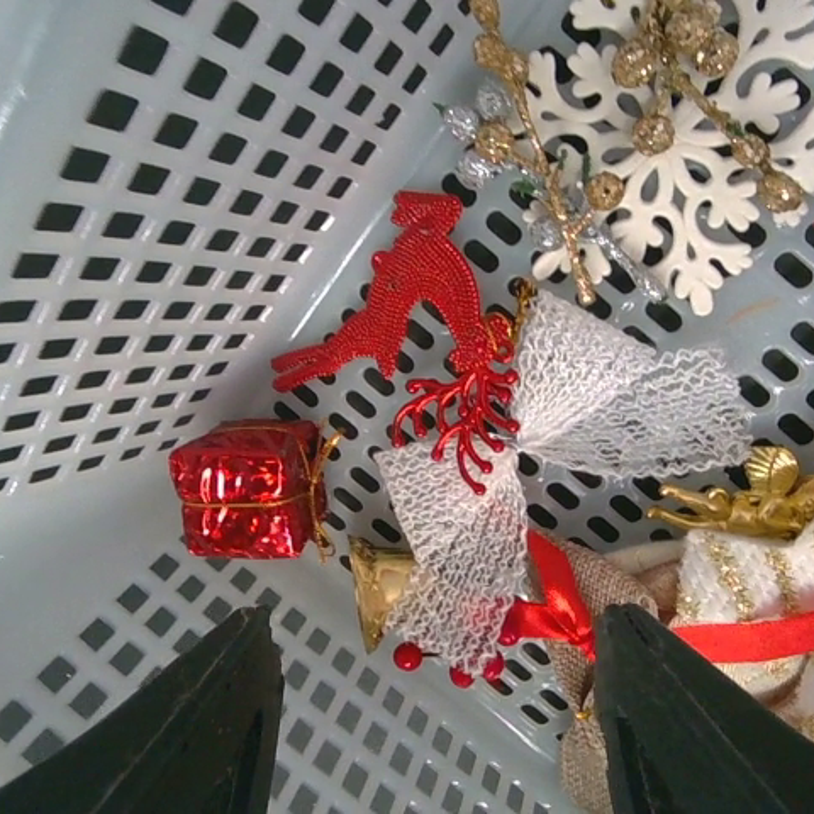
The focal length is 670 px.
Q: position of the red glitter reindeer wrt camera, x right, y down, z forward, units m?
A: (0.001, -0.037, 0.177)
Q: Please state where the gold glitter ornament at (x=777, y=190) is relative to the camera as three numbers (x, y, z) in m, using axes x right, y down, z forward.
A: (0.076, -0.046, 0.140)
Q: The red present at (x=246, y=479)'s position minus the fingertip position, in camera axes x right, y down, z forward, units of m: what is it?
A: (-0.049, -0.015, 0.082)
